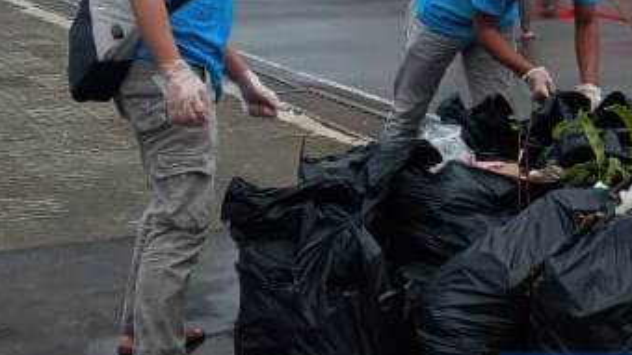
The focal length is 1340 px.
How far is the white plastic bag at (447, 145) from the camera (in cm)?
427.7
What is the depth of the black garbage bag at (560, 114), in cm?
447.3
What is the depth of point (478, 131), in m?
4.508
